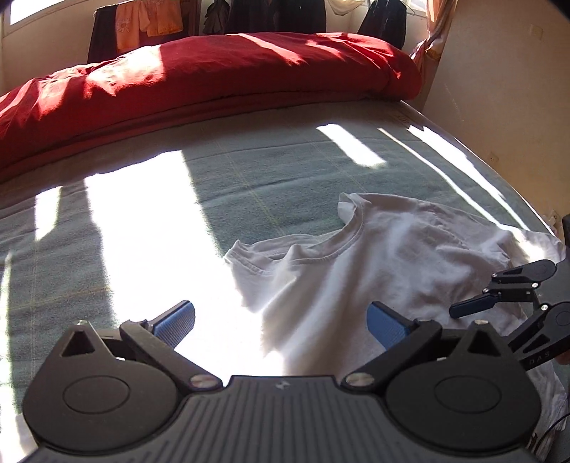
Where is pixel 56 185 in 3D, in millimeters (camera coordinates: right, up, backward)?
(-393, 95, -330)

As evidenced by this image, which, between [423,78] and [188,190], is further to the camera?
[423,78]

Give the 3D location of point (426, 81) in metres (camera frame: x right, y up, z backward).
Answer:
(1.087, 1.195, -1.515)

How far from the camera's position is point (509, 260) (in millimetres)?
258

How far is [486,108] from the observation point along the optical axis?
3.847ft

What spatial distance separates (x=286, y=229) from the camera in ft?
1.033

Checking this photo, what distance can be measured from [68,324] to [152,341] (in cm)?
21.7

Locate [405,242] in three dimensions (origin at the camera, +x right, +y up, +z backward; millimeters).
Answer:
(158, -3, -314)

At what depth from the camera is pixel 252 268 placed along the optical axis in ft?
0.883

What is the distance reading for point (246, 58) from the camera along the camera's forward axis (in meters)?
0.508

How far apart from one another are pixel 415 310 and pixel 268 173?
0.909 feet

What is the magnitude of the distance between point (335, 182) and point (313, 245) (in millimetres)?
139

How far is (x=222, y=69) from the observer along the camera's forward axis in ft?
1.559

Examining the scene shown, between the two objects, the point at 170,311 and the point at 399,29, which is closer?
the point at 170,311

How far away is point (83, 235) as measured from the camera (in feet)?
0.896

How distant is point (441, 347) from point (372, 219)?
0.276m

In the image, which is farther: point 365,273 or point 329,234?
point 329,234

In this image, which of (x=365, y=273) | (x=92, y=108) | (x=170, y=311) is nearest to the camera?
(x=170, y=311)

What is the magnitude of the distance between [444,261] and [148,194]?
0.409 meters

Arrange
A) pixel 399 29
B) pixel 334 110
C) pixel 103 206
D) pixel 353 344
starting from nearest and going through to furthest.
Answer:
pixel 353 344
pixel 103 206
pixel 334 110
pixel 399 29

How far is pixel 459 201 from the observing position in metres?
0.419

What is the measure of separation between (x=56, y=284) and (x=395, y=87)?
975mm

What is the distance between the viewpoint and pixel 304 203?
13.80 inches
